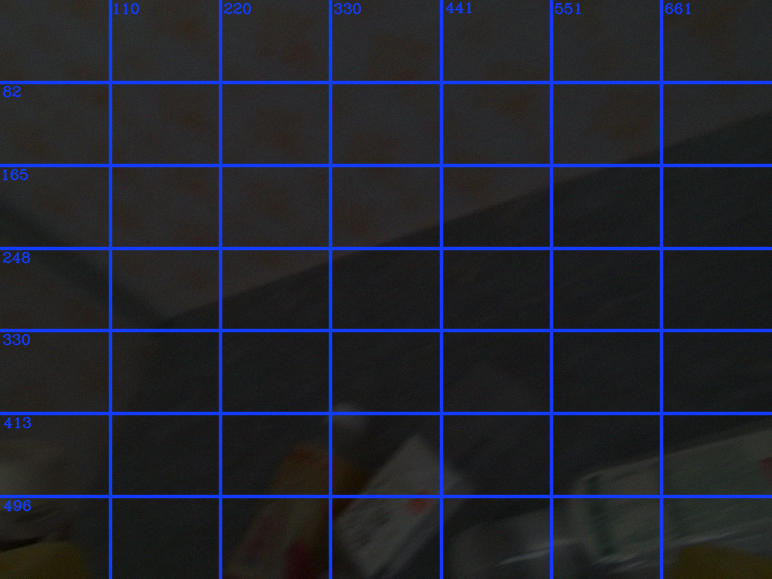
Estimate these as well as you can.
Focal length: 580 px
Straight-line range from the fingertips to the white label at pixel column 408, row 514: 0.271 m.
